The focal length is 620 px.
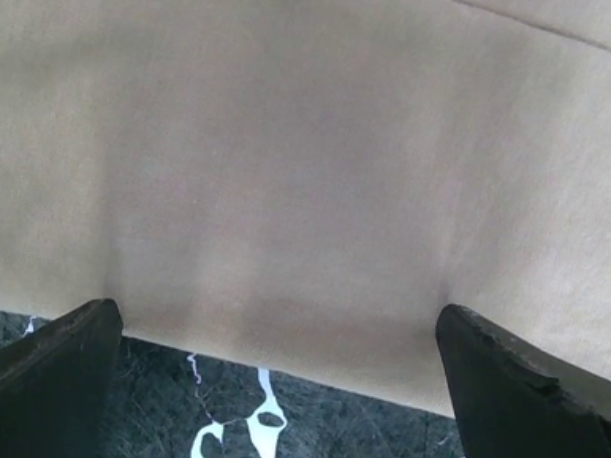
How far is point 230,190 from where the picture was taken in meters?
0.144

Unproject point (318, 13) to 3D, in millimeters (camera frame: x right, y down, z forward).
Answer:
(3, -46, 132)

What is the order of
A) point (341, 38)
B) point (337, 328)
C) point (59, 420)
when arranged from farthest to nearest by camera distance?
1. point (337, 328)
2. point (341, 38)
3. point (59, 420)

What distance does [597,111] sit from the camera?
0.463 feet

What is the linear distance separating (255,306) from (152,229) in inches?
1.24

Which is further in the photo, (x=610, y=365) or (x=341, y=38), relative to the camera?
(x=610, y=365)

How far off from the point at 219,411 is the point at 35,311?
5.5cm

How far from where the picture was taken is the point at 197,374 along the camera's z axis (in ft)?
0.532

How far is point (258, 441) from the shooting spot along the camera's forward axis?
0.558 feet

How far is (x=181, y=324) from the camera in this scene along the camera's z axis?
15.5 centimetres

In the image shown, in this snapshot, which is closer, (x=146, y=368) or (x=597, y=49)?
(x=597, y=49)

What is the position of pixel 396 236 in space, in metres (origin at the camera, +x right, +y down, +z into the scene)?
(0.022, 0.002, 0.149)

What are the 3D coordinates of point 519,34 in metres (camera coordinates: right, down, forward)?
(0.046, -0.042, 0.135)

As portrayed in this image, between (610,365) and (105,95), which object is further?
(610,365)

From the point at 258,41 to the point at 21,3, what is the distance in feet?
0.165

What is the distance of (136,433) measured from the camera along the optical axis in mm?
168

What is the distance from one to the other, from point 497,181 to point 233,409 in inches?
3.56

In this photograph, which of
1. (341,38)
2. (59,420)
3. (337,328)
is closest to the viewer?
(59,420)

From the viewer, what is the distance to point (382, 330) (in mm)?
157

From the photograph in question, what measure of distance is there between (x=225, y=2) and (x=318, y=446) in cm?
11.8

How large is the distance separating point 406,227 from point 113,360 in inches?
3.01

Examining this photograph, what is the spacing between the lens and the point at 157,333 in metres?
0.155

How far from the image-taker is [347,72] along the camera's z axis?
0.136 m
